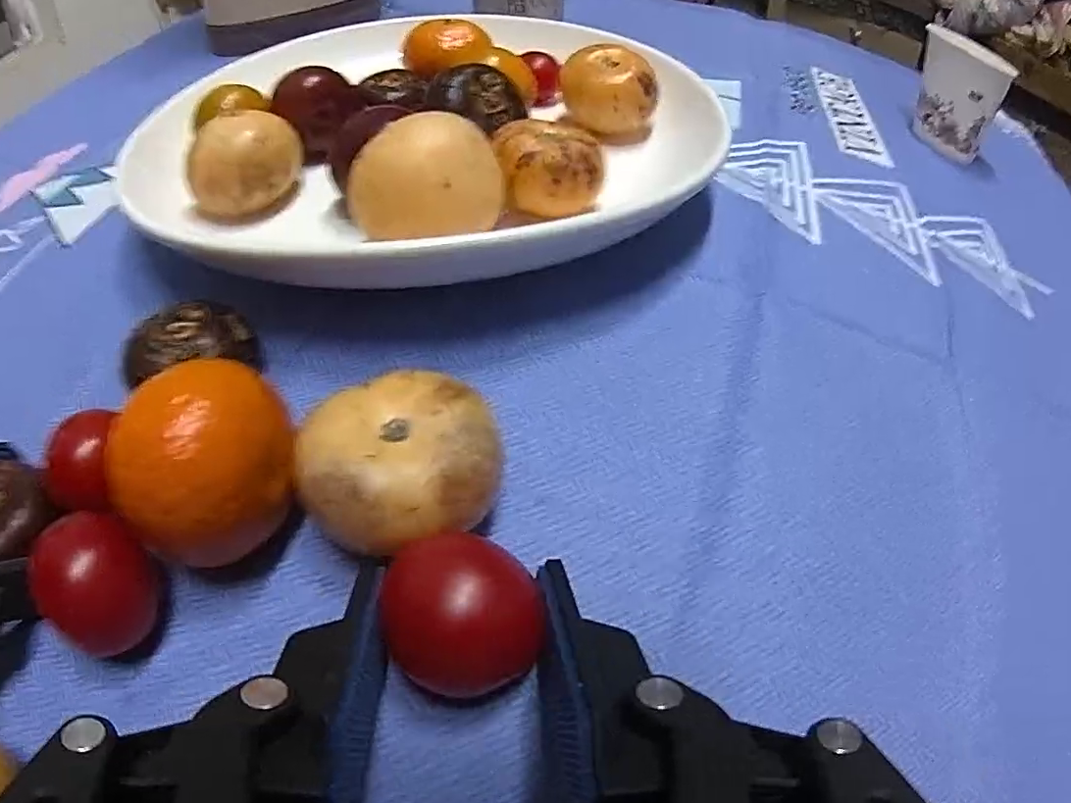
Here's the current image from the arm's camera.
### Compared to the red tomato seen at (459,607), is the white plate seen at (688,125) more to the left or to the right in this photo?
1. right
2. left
1

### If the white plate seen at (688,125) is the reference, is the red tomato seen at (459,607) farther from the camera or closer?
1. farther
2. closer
2

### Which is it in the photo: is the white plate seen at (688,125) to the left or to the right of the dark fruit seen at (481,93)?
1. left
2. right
2

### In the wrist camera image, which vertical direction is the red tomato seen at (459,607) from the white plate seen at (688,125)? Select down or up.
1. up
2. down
2

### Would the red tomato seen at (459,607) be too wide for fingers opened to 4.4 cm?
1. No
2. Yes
1

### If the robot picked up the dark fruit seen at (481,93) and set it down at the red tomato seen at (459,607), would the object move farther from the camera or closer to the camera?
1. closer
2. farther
1

